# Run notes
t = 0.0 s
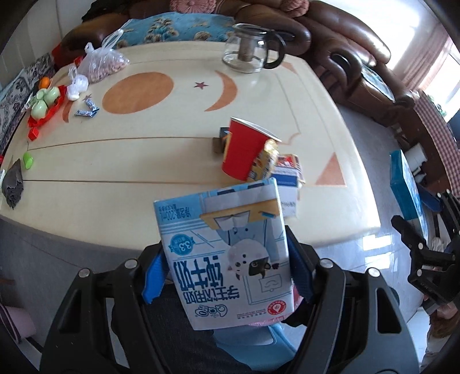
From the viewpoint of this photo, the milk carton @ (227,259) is 8.3 cm away.
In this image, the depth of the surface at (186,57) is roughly 48.6 cm.
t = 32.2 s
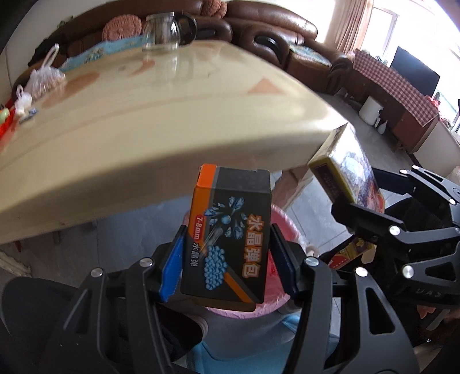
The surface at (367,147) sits 124.2 cm from the camera.
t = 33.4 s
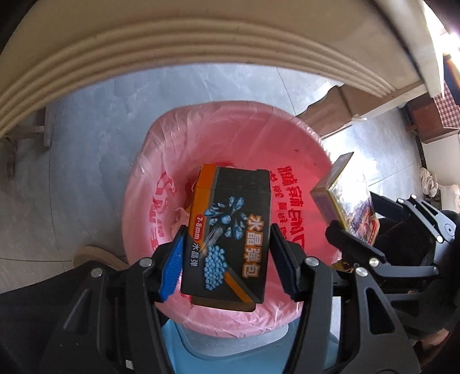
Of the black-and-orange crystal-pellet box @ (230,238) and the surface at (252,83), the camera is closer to the black-and-orange crystal-pellet box @ (230,238).
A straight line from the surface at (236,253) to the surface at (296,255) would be 3.4 cm long.
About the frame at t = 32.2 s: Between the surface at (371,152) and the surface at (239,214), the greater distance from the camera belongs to the surface at (371,152).
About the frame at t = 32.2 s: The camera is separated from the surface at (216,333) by 41.6 cm.
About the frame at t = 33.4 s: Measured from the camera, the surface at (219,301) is 9.3 cm away.
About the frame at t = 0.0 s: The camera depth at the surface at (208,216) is 8.3 cm.
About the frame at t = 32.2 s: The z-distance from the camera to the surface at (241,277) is 9.4 cm.
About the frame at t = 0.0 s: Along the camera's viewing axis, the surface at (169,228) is 8.3 cm out.
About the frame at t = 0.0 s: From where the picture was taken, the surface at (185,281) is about 8.1 cm away.
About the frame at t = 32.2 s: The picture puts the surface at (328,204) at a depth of 77.5 cm.
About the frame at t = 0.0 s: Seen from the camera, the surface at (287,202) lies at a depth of 28.4 cm.
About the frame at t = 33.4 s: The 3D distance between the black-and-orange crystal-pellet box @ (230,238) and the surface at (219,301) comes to 4.2 cm.
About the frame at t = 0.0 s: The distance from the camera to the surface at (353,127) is 125.1 cm.
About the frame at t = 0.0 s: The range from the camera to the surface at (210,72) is 45.3 cm.
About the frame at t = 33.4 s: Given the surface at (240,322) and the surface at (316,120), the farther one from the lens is the surface at (316,120).
